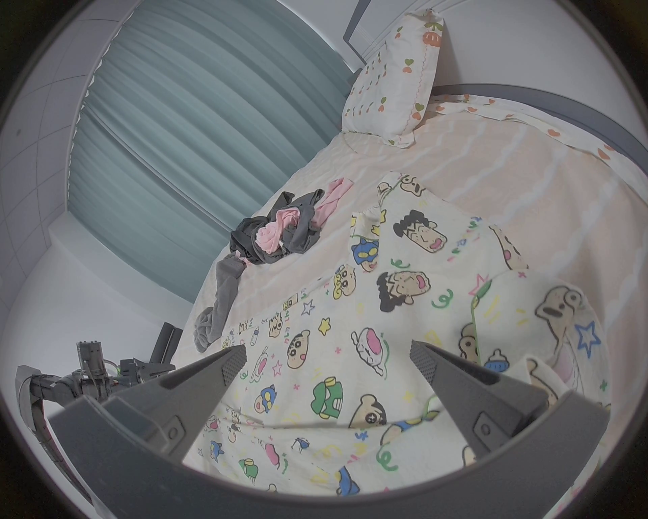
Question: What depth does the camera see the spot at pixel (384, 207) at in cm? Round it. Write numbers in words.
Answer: Twenty-two centimetres

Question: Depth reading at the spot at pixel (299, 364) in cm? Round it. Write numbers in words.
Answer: Twenty-one centimetres

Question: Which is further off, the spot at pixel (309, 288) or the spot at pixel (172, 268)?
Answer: The spot at pixel (172, 268)

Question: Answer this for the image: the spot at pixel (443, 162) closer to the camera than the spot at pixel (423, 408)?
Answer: No

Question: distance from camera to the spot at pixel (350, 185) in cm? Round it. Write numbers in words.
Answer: Forty centimetres

